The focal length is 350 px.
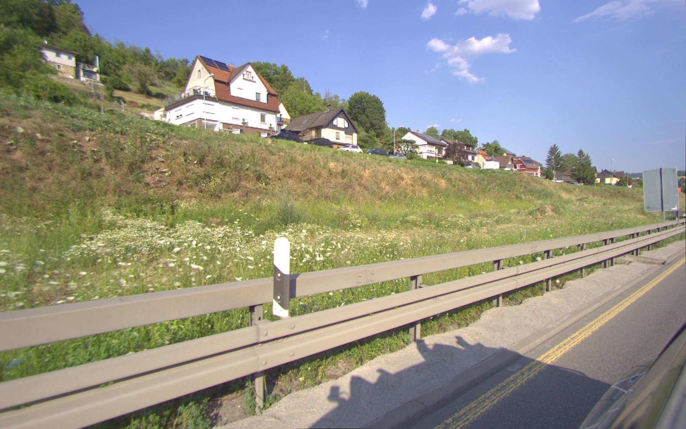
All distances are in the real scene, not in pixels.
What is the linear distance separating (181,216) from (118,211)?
6.69 ft

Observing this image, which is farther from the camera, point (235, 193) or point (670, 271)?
point (235, 193)

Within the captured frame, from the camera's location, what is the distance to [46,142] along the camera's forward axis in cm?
1324

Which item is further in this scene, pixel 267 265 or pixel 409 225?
pixel 409 225

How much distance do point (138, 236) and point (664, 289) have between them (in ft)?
37.7

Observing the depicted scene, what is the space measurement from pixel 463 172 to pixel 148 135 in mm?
41768

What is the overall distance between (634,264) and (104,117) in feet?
66.5

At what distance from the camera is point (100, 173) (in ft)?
43.7

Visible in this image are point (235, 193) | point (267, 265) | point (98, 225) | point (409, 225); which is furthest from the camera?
point (409, 225)

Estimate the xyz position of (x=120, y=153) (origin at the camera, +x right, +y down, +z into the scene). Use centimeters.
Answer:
(-860, -215, 1404)

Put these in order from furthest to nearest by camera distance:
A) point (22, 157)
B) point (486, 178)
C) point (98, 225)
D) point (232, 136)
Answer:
point (486, 178) > point (232, 136) > point (22, 157) > point (98, 225)

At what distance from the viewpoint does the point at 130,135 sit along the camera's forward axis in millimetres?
15284

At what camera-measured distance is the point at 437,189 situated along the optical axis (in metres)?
34.7

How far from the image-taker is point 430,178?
1487 inches

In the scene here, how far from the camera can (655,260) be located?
10.7 m

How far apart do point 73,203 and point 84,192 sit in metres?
1.08

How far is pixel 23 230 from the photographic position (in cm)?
768

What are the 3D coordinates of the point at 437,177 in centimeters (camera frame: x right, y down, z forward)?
(1118, -364, 4020)

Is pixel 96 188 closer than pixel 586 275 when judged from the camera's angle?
No

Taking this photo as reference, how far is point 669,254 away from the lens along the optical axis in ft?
37.1

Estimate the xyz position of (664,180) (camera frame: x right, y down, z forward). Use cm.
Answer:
(1583, -141, 1722)

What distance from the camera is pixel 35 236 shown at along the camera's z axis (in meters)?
7.68

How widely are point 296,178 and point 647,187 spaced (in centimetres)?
1812
